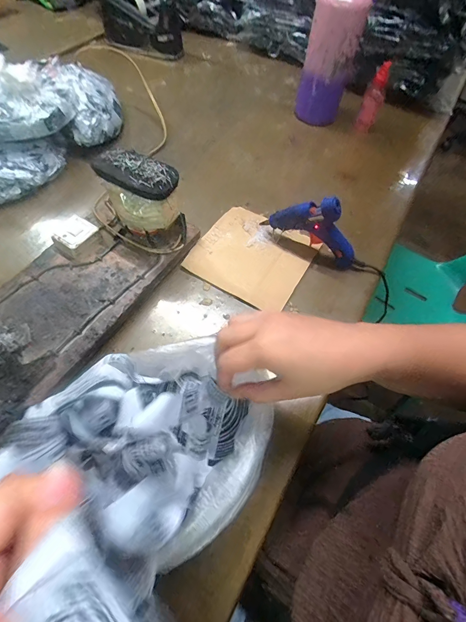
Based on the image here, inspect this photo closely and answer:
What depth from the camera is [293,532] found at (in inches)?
13.63

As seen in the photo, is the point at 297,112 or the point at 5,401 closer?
the point at 5,401

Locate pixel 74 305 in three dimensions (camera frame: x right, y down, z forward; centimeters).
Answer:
(-19.2, -0.6, 37.9)

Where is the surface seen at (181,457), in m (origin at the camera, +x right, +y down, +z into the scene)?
(-0.029, 0.083, 0.176)

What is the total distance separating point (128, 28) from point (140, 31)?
0.039 meters

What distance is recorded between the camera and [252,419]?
0.893 feet

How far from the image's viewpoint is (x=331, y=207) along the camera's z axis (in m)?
0.400

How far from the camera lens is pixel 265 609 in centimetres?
32.5

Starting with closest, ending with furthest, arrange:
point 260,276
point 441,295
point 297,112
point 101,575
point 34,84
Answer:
point 101,575
point 260,276
point 34,84
point 297,112
point 441,295

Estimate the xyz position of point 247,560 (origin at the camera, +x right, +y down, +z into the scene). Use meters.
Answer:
(0.013, 0.227, 0.283)

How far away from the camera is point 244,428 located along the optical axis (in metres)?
0.267

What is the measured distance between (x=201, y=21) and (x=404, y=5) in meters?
0.567

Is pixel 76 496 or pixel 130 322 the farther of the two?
pixel 130 322

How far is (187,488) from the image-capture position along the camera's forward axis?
17.5 centimetres

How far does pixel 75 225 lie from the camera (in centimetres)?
41.7

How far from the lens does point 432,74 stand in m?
0.681

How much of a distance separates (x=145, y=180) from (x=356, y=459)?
1.417ft

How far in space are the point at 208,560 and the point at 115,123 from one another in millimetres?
689

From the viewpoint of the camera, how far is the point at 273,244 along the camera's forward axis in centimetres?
47.8

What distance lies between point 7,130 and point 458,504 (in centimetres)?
66.8

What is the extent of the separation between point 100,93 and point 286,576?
2.599 feet

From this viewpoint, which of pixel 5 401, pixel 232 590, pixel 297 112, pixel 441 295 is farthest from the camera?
pixel 441 295
